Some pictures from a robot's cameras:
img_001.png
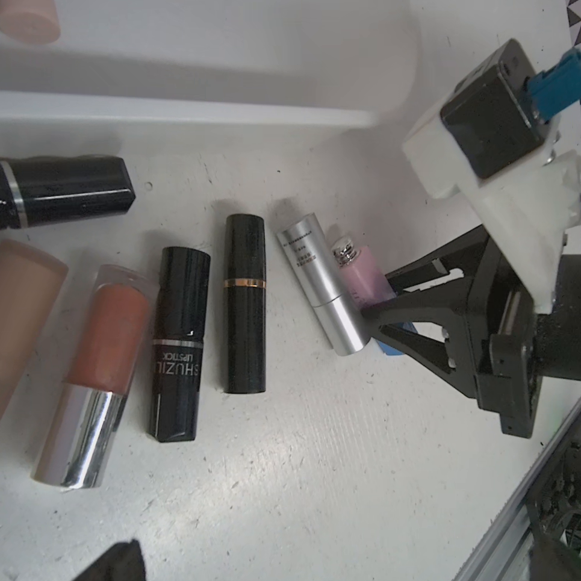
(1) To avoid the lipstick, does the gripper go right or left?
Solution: right
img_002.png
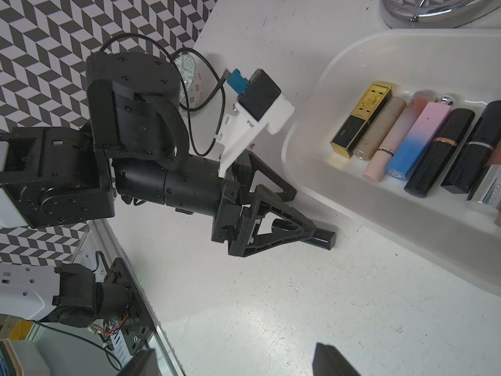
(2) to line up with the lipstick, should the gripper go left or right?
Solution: right
